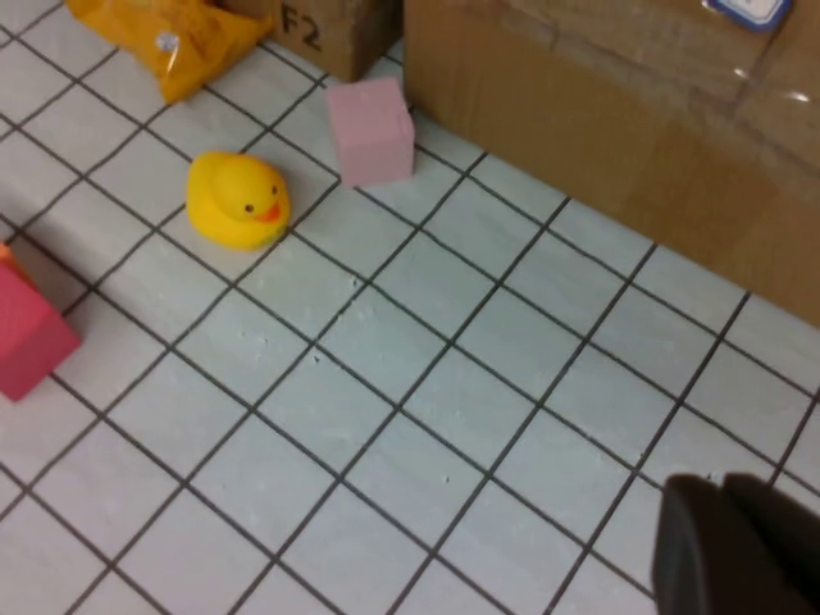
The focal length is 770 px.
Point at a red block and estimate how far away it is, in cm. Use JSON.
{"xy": [35, 336], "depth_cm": 31.1}
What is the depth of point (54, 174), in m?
0.379
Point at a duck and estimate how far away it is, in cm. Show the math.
Pixel: (237, 201)
Edge pixels: (186, 200), (288, 200)
Apparent span = 288 - 186 = 102 px
Physical span: about 4.8 cm
Distance = focal length * physical span / apparent span = 770 * 4.8 / 102 = 36.2 cm
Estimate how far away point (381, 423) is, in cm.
33.2
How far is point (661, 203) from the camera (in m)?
0.355
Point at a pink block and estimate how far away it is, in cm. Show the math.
Pixel: (372, 122)
Edge pixels: (365, 82), (381, 182)
Apparent span = sqrt((381 - 365)^2 + (182 - 82)^2) = 101 px
Physical span: about 4.7 cm
Distance = focal length * physical span / apparent span = 770 * 4.7 / 101 = 35.8 cm
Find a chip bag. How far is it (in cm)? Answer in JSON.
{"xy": [188, 41], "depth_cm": 38.9}
